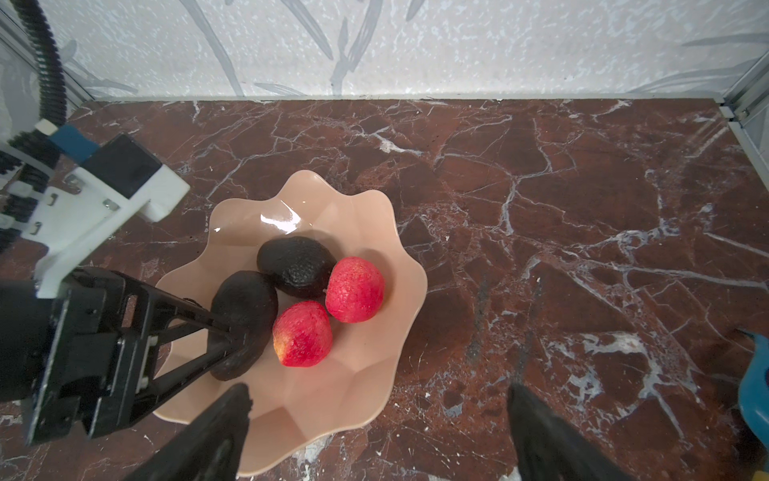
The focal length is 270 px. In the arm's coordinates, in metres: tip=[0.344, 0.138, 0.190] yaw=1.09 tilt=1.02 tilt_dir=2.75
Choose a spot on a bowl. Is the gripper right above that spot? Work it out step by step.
Bowl: at (327, 398)
Going straight down, the gripper lands at: (401, 409)
Gap right in the picture ≈ -0.061 m
Gap up in the picture ≈ 0.008 m
Picture right, in the arm's axes = (cos(yaw), sin(yaw)) = (cos(1.09), sin(1.09)) = (0.462, 0.887)
Picture up, in the arm's axes = (-sin(yaw), cos(yaw)) = (-0.887, 0.462)
Move = gap right * picture right + gap up * picture up = -0.061 * (0.462, 0.887) + 0.008 * (-0.887, 0.462) = (-0.035, -0.050) m
Goal = tip + move = (0.344, 0.138) + (-0.035, -0.050) = (0.309, 0.088) m
Length of the move = sqrt((-0.035)^2 + (-0.050)^2) = 0.061 m
Lined up (within 0.02 m)? 0.061 >= 0.02, so no
